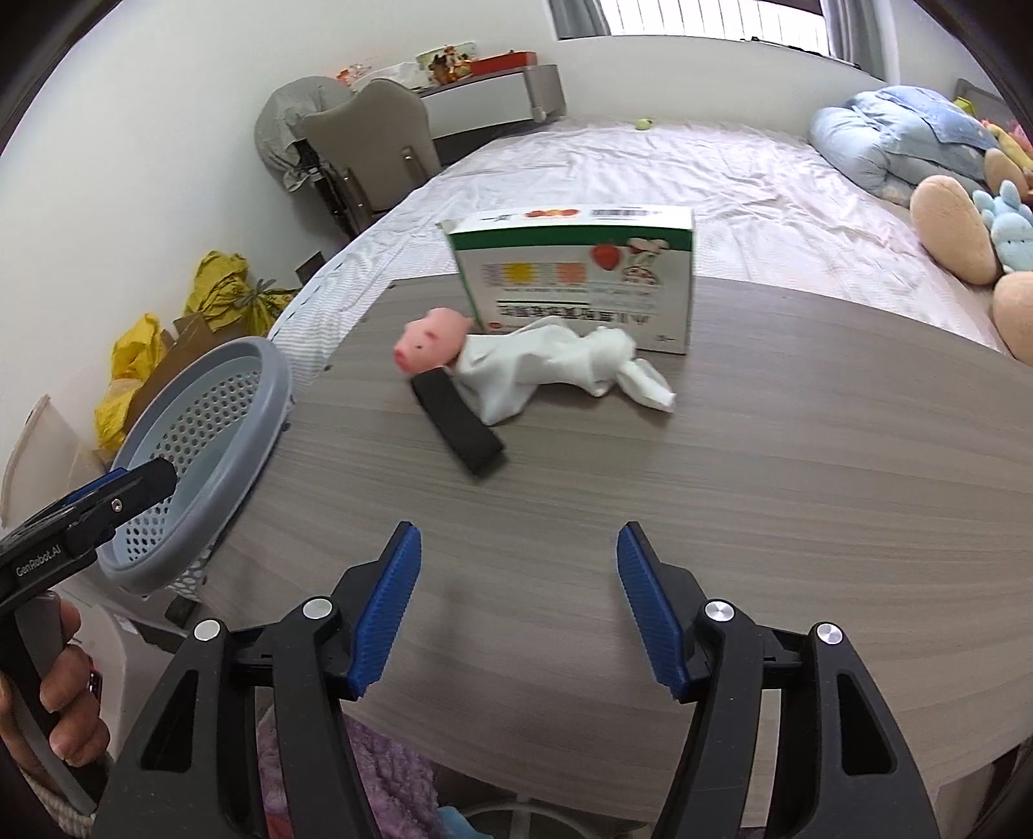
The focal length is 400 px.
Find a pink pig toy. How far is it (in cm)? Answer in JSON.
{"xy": [430, 341], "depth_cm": 21.8}
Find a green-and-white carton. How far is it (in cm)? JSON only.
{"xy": [575, 278], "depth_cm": 19.2}
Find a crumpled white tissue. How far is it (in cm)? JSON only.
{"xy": [549, 368], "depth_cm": 18.5}
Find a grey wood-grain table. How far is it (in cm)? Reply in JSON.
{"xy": [775, 485], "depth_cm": 15.1}
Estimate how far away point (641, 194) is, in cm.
57.5
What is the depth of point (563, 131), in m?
1.032
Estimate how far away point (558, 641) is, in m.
0.137
